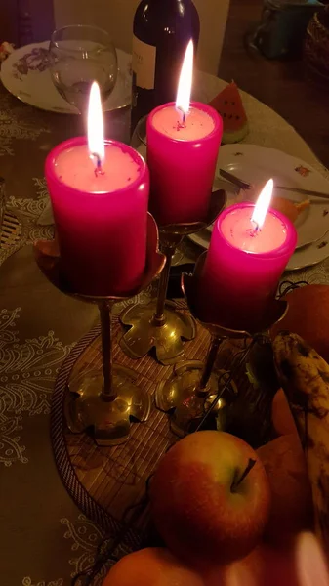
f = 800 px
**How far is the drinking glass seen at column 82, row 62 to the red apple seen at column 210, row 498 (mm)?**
521

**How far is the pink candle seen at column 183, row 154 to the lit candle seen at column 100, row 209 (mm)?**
89

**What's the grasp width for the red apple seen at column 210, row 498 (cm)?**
7.5

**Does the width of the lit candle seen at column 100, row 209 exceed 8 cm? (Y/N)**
N

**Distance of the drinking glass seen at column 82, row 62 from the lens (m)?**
0.811

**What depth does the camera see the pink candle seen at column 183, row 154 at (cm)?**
47.4

